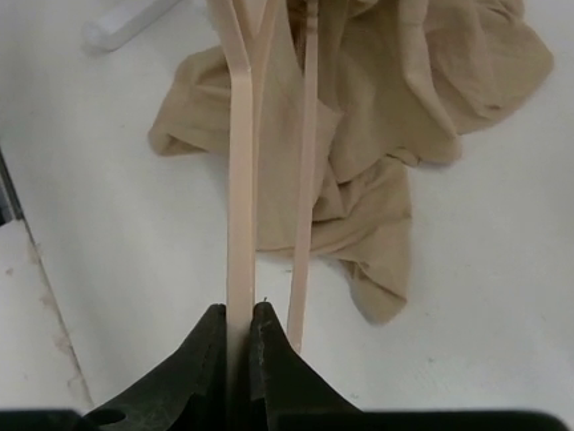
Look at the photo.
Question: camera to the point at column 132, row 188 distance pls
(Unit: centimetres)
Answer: 47.2 centimetres

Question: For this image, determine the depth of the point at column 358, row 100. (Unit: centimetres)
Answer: 43.8 centimetres

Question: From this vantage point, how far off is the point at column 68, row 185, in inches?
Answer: 18.8 inches

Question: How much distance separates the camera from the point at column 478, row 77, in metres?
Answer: 0.468 metres

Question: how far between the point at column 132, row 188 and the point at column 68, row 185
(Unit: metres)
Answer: 0.062 metres

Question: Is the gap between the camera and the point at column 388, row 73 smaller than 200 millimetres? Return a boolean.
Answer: False

